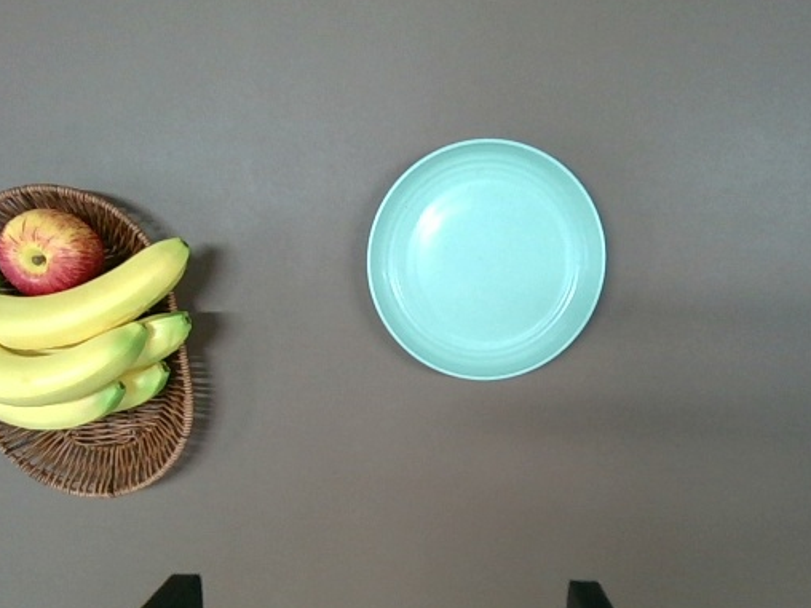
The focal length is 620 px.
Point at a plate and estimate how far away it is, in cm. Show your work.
Pixel: (487, 257)
Endpoints: (486, 139), (486, 380)
Size in pixels = 380 - 139 = 241 px
Physical size ≈ 20.0 cm
Depth = focal length * physical size / size in pixels = 620 * 20.0 / 241 = 51.5 cm
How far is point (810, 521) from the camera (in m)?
0.586
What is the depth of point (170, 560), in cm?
62.5
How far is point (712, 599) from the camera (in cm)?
61.0
